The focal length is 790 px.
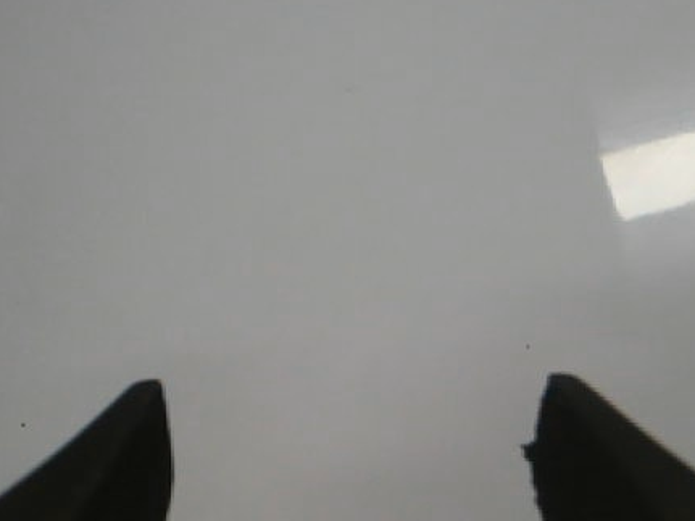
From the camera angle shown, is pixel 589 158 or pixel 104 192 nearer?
pixel 589 158

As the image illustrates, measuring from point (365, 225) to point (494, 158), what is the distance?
58 mm

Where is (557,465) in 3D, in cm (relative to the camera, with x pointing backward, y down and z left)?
(-10.7, 2.7, -2.8)

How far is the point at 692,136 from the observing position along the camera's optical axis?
25.7 cm

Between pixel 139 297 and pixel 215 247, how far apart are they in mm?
47

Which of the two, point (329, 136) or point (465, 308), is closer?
point (465, 308)

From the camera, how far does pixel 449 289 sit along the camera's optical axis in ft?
0.94

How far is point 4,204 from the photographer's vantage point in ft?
1.47

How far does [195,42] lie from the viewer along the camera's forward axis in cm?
39.7

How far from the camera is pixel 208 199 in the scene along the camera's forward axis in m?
0.36

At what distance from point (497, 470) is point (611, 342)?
5.6 centimetres

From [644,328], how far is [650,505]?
18.0 centimetres

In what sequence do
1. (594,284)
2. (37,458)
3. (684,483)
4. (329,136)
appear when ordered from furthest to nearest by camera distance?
1. (37,458)
2. (329,136)
3. (594,284)
4. (684,483)

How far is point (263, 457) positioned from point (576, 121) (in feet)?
0.56

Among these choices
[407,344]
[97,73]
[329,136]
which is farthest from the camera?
[97,73]

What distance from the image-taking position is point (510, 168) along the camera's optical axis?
0.29 meters

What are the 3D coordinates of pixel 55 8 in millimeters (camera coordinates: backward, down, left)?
(-472, -151, 175)

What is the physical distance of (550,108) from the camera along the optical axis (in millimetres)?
285

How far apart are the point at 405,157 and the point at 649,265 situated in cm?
10.4

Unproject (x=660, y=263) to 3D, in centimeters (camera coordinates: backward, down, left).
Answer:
(-25.2, 0.1, -10.0)

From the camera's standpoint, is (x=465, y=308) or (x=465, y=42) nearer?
(x=465, y=308)

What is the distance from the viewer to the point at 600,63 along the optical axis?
0.28 meters

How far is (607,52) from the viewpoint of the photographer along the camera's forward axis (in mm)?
279
